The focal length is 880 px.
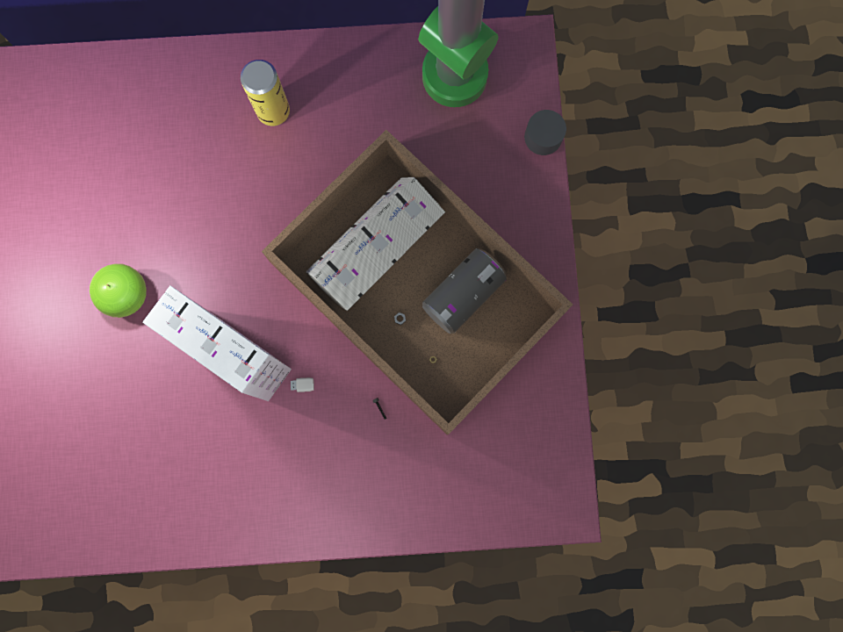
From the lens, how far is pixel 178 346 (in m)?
1.14

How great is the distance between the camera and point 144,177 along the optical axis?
1.38m

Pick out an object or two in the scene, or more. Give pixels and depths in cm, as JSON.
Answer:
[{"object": "cylinder", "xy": [544, 132], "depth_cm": 135.6}]

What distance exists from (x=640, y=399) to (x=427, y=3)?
97.6 cm

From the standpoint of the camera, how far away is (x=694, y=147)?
208.8 cm

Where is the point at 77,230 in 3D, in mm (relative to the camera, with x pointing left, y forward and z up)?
(534, 1370, 133)

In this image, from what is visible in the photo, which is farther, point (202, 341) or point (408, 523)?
point (408, 523)

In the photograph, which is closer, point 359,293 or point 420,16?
point 359,293

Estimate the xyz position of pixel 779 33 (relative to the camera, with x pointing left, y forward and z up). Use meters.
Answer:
(-0.864, 2.131, 0.682)

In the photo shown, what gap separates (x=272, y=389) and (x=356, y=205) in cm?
31.3

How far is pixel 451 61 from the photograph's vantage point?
1.26 m

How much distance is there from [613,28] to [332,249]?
1.18m

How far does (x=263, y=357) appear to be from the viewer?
1.14 metres

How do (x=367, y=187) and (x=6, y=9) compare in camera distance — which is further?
(x=6, y=9)

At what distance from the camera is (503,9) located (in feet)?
5.78

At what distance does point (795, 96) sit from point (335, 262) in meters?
1.39

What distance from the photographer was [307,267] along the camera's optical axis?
4.460 feet

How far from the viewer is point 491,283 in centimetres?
129.8
